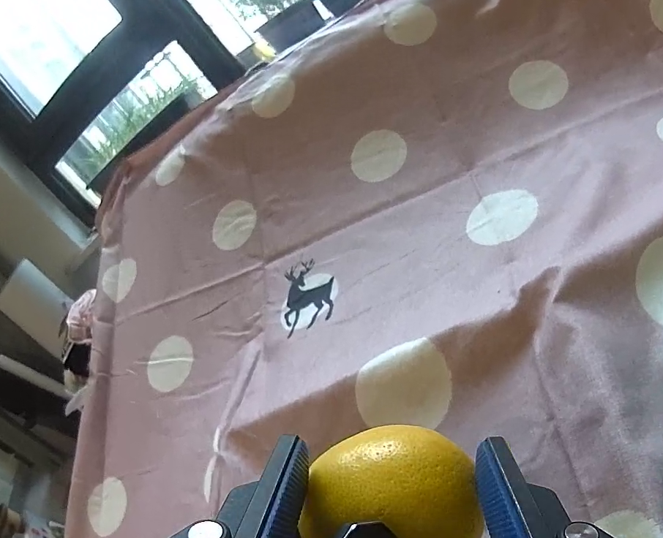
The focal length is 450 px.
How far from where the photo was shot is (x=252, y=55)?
117.4 cm

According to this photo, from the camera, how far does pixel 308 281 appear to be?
45.1 centimetres

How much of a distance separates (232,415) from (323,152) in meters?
0.315

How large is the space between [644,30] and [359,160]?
360mm

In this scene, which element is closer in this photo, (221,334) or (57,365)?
(221,334)

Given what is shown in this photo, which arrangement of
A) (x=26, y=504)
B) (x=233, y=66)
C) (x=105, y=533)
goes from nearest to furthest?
(x=105, y=533) → (x=233, y=66) → (x=26, y=504)

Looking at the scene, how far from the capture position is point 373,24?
516 millimetres

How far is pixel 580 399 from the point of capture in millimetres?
185

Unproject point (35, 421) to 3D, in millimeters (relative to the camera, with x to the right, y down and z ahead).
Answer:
(-940, 424, 1130)

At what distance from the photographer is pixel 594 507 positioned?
15.2 centimetres

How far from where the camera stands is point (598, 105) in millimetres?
369

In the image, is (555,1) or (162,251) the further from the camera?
(162,251)

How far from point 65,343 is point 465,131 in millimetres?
765

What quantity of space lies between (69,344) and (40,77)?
2.924ft

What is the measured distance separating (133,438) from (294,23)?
1120 mm

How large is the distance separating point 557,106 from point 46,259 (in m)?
1.378

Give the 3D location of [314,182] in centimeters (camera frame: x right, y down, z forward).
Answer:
(-2.1, -10.0, 51.9)

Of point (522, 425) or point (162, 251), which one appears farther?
point (162, 251)

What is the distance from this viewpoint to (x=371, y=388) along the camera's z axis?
0.283 metres

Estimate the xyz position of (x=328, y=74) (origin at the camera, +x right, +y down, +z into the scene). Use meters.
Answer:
(-0.010, -0.245, 0.531)

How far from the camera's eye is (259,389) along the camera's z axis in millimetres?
371

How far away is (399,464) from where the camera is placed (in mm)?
103

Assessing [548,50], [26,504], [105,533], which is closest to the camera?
[105,533]
